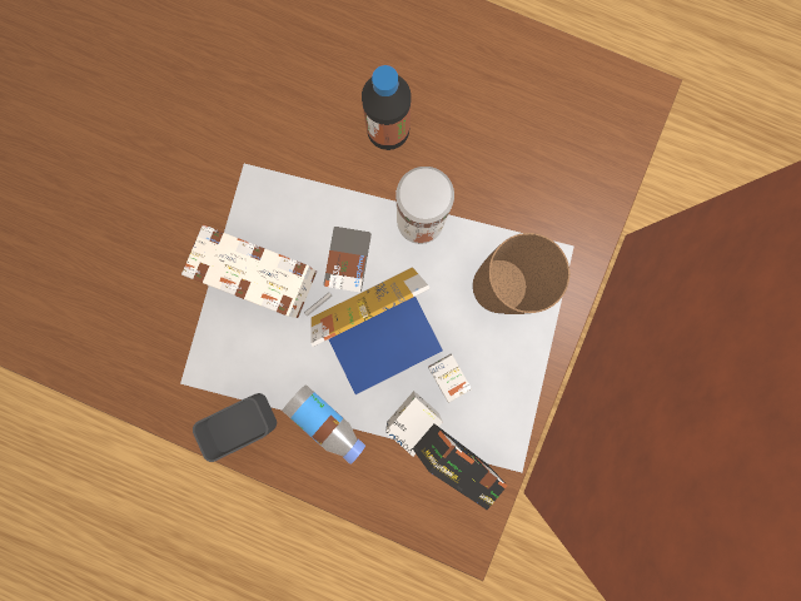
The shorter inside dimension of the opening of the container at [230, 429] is 0.050m.
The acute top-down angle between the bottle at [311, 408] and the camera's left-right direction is 41°.
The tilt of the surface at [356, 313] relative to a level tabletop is 63°.
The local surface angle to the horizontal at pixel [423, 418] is 0°.
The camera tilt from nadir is 4°.
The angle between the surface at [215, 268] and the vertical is 90°.
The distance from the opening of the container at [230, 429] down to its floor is 0.036m.
